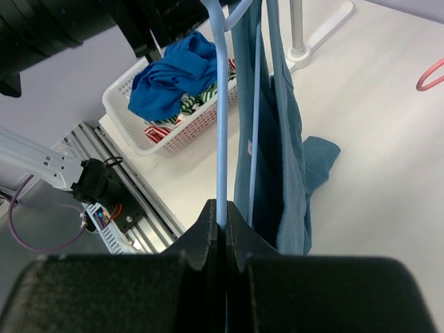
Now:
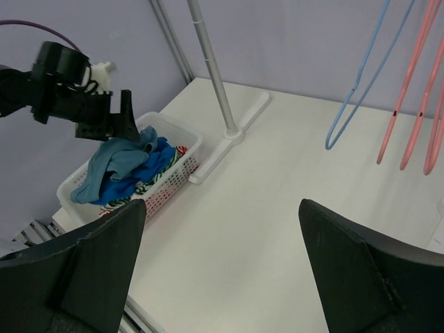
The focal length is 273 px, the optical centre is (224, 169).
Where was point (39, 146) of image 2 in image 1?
[84, 43]
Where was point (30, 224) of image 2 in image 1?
[79, 125]
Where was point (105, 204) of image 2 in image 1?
[150, 120]
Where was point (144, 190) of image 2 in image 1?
[191, 108]
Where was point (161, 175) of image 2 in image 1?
[211, 95]
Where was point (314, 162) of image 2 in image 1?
[392, 104]
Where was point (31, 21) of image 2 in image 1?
out of view
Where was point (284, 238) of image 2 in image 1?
[337, 187]
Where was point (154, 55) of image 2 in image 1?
out of view
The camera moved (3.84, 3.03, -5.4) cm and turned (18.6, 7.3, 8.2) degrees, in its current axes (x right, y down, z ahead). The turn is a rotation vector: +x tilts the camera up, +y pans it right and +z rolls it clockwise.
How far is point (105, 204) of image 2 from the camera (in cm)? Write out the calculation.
Match in image 1: (150, 120)
Lens distortion: small
Without the rotation = (150, 120) rotated by (-18.6, -7.3, -8.2) degrees = (111, 223)
Parallax in y = 223 − 204 = 19 px
Pixels from centre = 223 − 169 = 54 px
Depth = (focal length × move down − pixels from centre × move ahead) ÷ parallax = (273 × 3.03 − 54 × (-5.4)) ÷ 19 = (827.19 − (-291.6)) ÷ 19 = 1118.79 ÷ 19 = 58.9 cm
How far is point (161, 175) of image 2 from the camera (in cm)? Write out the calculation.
Match in image 1: (211, 95)
Lens distortion: small
Without the rotation = (211, 95) rotated by (-18.6, -7.3, -8.2) degrees = (173, 190)
Parallax in y = 190 − 175 = 15 px
Pixels from centre = 190 − 169 = 21 px
Depth = (focal length × move down − pixels from centre × move ahead) ÷ parallax = (273 × 3.03 − 21 × (-5.4)) ÷ 15 = (827.19 − (-113.4)) ÷ 15 = 940.59 ÷ 15 = 62.7 cm
